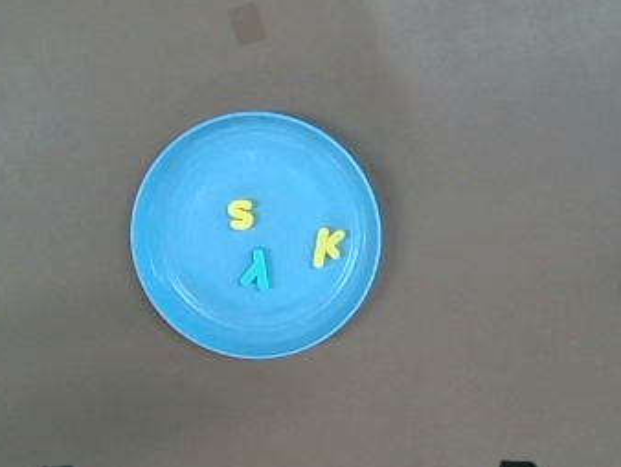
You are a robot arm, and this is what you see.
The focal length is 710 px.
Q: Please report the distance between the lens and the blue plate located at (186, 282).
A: 23.0 inches from the camera.
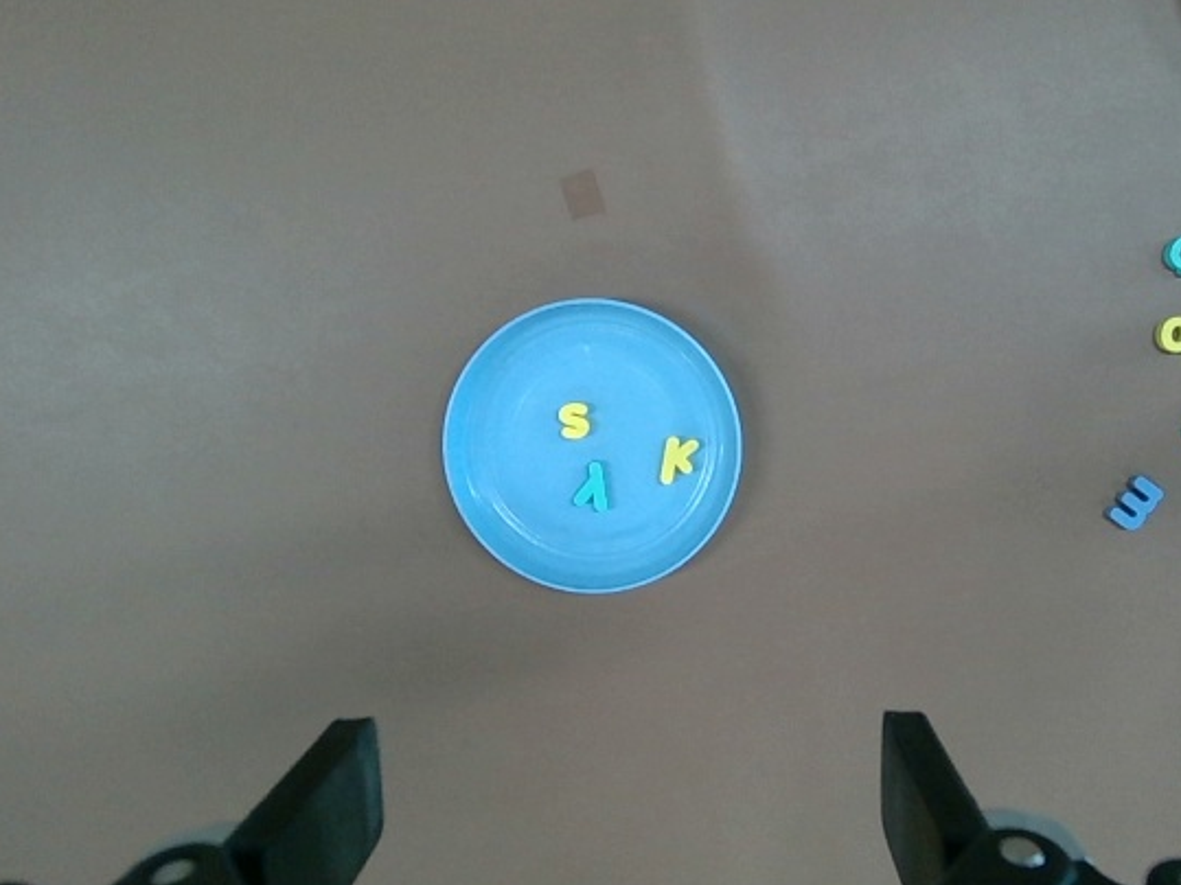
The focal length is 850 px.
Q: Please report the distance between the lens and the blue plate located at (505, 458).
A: 22.9 inches from the camera.
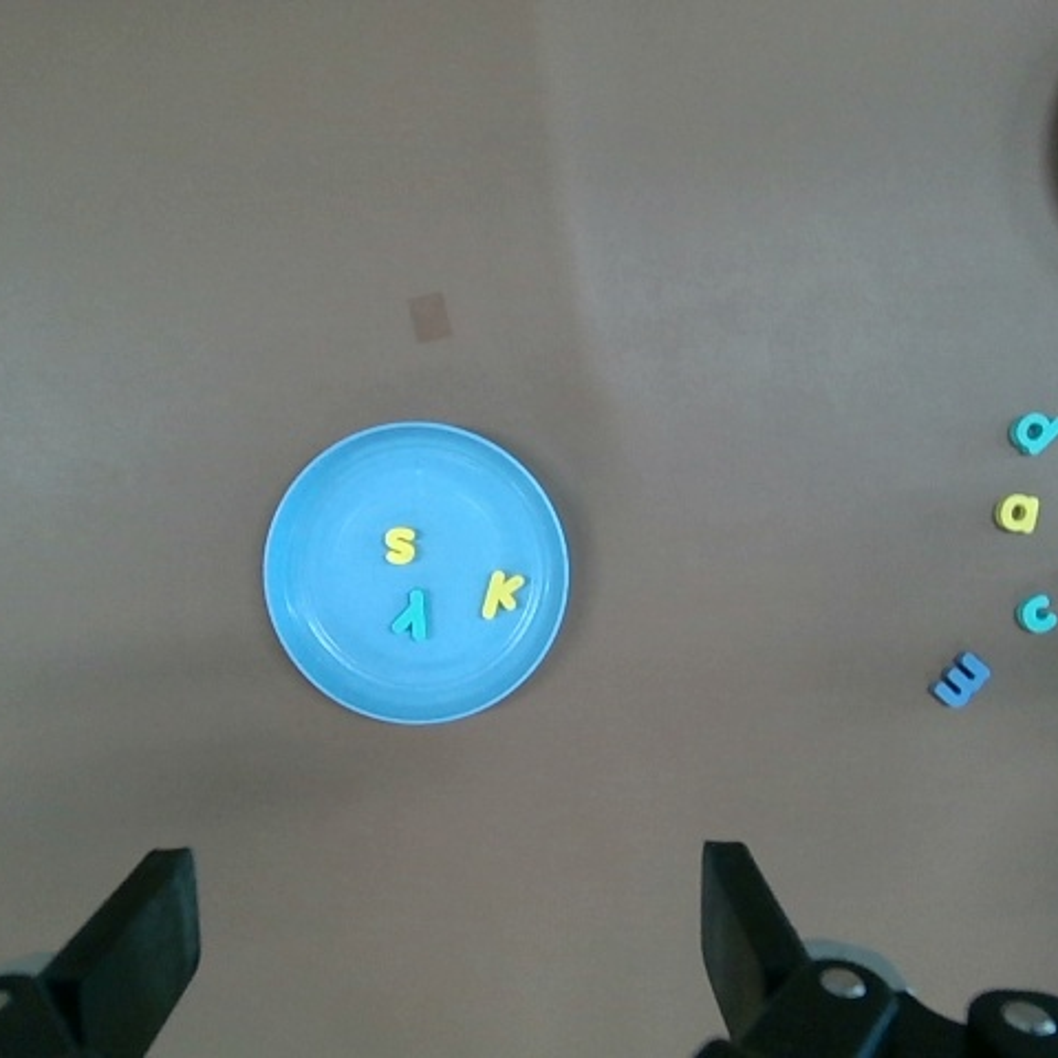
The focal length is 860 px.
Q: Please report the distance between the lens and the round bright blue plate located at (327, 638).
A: 22.6 inches from the camera.
